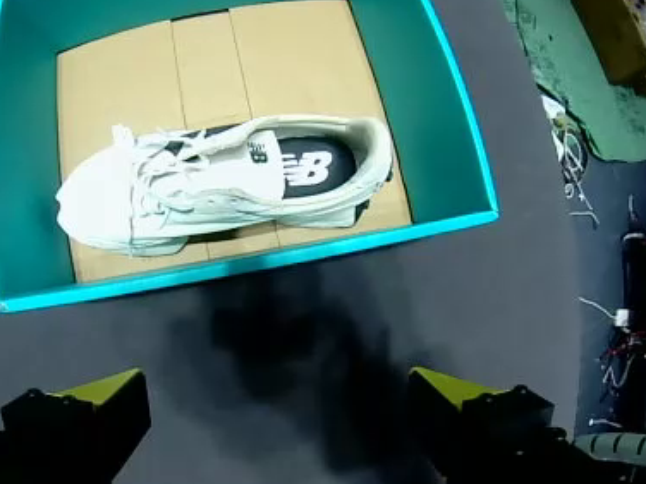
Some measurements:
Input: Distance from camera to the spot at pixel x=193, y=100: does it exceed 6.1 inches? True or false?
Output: True.
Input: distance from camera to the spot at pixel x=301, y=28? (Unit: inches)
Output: 14.2 inches.
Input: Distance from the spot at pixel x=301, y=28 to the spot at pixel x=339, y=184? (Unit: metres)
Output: 0.199 metres.
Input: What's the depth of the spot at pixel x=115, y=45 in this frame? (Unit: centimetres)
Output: 31.5 centimetres.
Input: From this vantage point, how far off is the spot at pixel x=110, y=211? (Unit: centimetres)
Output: 25.3 centimetres.
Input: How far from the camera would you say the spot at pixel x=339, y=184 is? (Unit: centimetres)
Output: 31.6 centimetres.
